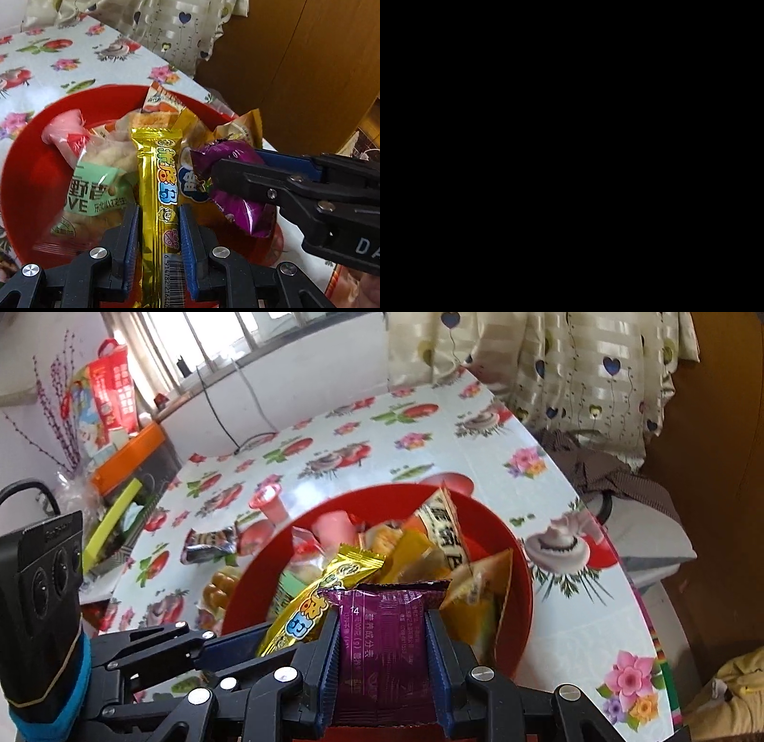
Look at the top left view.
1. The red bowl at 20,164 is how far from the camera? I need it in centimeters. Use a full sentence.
Along the camera's viewing axis, the red bowl at 20,164 is 13.8 cm out.
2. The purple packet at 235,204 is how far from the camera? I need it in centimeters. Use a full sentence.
Along the camera's viewing axis, the purple packet at 235,204 is 12.6 cm out.
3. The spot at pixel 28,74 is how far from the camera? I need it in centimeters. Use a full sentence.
Along the camera's viewing axis, the spot at pixel 28,74 is 28.0 cm out.
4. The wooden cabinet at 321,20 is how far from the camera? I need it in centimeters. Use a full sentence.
Along the camera's viewing axis, the wooden cabinet at 321,20 is 60.5 cm out.
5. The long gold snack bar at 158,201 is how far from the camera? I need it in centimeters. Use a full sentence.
Along the camera's viewing axis, the long gold snack bar at 158,201 is 11.4 cm out.
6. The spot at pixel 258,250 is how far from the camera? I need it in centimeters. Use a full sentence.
Along the camera's viewing axis, the spot at pixel 258,250 is 14.9 cm out.
